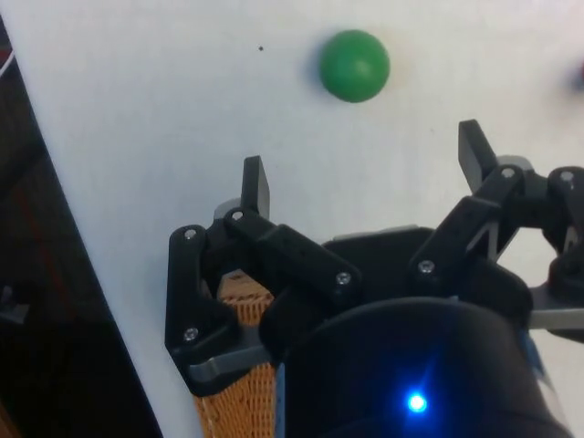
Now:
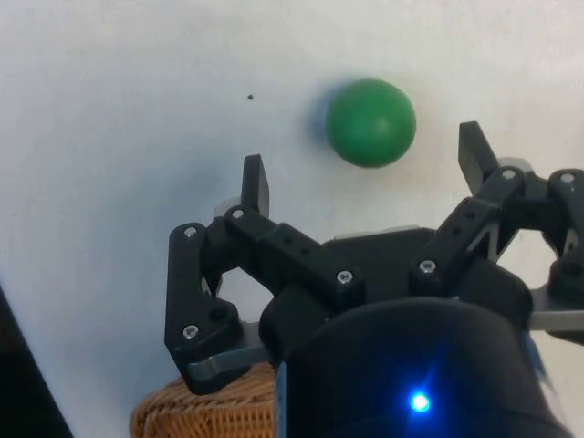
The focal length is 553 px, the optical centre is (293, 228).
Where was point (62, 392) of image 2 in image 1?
[112, 305]
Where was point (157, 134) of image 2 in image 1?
[187, 79]
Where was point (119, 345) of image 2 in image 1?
[158, 264]
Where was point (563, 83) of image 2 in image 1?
[518, 33]
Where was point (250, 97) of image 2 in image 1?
[260, 48]
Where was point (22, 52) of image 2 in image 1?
[84, 13]
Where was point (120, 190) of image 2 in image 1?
[159, 127]
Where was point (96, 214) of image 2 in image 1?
[140, 148]
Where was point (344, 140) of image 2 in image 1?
[330, 78]
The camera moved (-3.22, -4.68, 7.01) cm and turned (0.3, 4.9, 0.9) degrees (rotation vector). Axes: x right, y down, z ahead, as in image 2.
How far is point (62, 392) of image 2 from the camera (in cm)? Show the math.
Match in image 1: (112, 305)
Lens distortion: small
Without the rotation = (112, 305) rotated by (-0.3, -4.9, -0.9) degrees = (59, 314)
Shift in y = 314 - 392 = -78 px
Pixels from centre = 314 - 228 = 86 px
Depth = (focal length * move down - pixels from centre * move ahead) / shift = (553 * (-4.68) - 86 * 7.01) / (-78) = (-2588.04 - 602.86) / (-78) = -3190.9 / (-78) = 40.9 cm
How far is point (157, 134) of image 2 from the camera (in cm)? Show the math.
Match in image 1: (187, 79)
Lens distortion: small
Without the rotation = (187, 79) rotated by (-0.3, -4.9, -0.9) degrees = (135, 81)
Shift in y = 81 - 134 = -53 px
Pixels from centre = 81 - 228 = -147 px
Depth = (focal length * move down - pixels from centre * move ahead) / shift = (553 * (-4.68) - (-147) * 7.01) / (-53) = (-2588.04 - (-1030.47)) / (-53) = -1557.57 / (-53) = 29.4 cm
